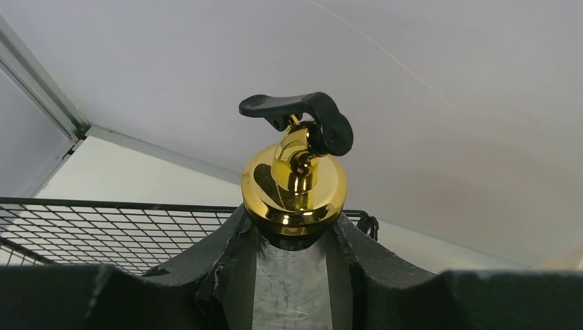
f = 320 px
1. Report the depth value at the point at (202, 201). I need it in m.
0.439
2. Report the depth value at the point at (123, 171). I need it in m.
0.462
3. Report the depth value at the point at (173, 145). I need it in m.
0.470
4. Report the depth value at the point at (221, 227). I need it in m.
0.108
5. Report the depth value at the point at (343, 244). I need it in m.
0.094
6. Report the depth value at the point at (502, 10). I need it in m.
0.187
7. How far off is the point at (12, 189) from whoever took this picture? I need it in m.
0.461
